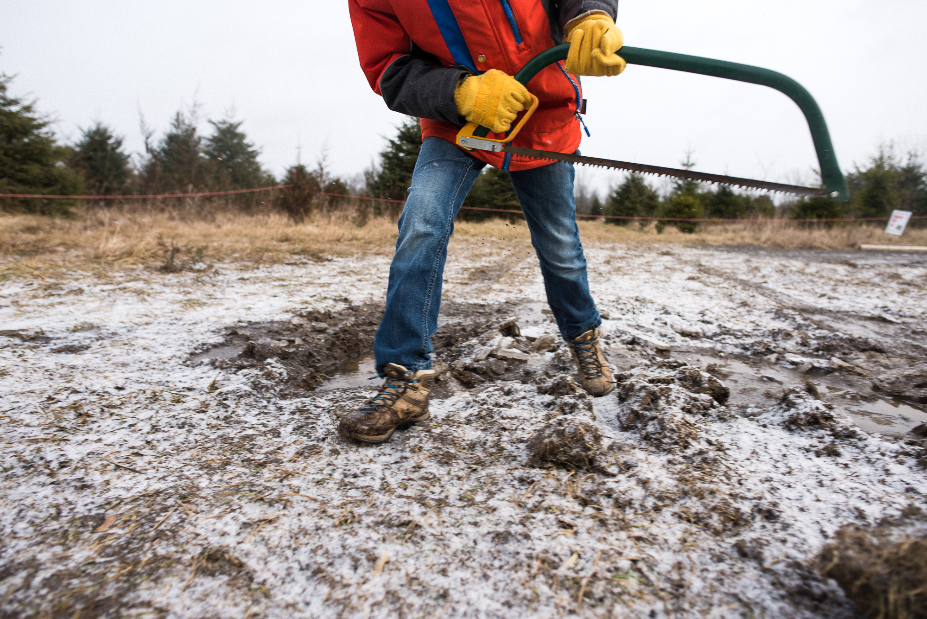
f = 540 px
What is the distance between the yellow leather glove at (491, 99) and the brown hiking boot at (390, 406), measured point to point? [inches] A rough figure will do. 28 inches
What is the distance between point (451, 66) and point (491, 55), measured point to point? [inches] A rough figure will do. 4 inches
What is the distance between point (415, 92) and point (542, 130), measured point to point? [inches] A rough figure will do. 13 inches
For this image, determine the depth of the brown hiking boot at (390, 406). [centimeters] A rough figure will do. 123 centimeters
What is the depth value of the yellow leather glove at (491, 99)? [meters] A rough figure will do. 1.21 meters
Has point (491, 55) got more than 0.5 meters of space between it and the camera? yes
